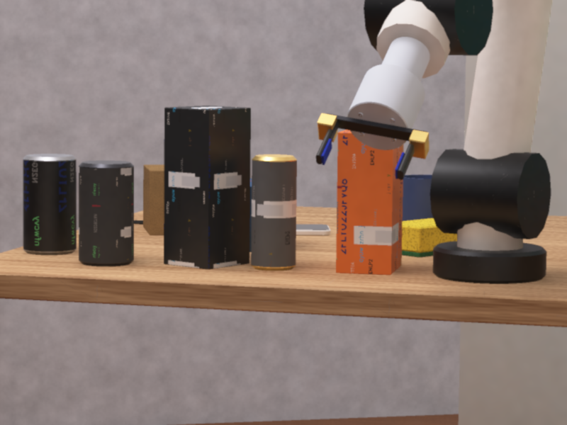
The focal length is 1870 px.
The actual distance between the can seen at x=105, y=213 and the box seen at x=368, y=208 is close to 0.31 m.
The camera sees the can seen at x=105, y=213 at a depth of 2.21 m.
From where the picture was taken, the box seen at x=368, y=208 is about 2.17 m away.
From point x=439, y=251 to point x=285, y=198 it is 0.19 m.
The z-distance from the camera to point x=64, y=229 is 2.32 m.
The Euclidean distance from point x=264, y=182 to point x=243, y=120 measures 0.09 m.
